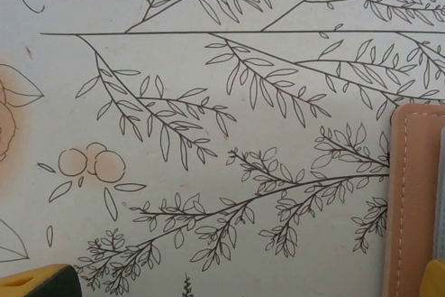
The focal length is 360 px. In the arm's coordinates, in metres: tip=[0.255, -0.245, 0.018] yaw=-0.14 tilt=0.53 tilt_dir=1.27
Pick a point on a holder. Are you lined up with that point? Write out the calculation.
Holder: pixel (412, 230)
Spot straight below the gripper: (246, 270)
Error right in the picture ≈ 0.050 m
Error up in the picture ≈ 0.010 m
Picture right, in the arm's axes = (cos(yaw), sin(yaw)) = (cos(-0.14), sin(-0.14)) = (0.990, -0.140)
Picture up, in the arm's axes = (-sin(yaw), cos(yaw)) = (0.140, 0.990)
Move = error right * picture right + error up * picture up = 0.050 * (0.990, -0.140) + 0.010 * (0.140, 0.990) = (0.051, 0.003) m
Goal = tip + move = (0.255, -0.245) + (0.051, 0.003) = (0.306, -0.242) m
Distance to move = sqrt(0.051^2 + 0.003^2) = 0.051 m
Lined up (within 0.02 m)? 0.051 >= 0.02, so no
